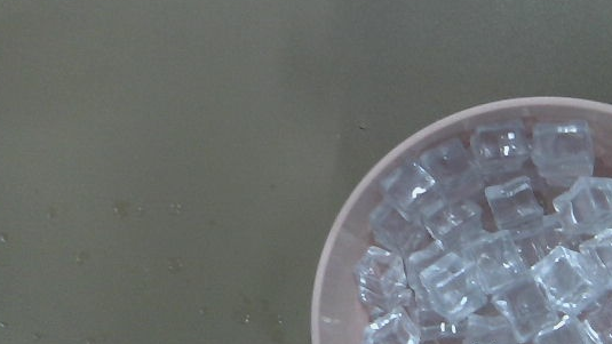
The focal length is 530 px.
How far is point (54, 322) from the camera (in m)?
0.367
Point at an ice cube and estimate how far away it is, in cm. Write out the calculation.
Pixel: (563, 153)
Opposite edges: (532, 155), (592, 150)
Span in pixels = √((592 − 532)² + (155 − 150)²) = 60 px
Real span ≈ 2.6 cm
Depth = focal length × real span ÷ span in pixels = 530 × 2.6 ÷ 60 = 23.0 cm
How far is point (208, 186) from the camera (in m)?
0.349
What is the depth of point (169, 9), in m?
0.355
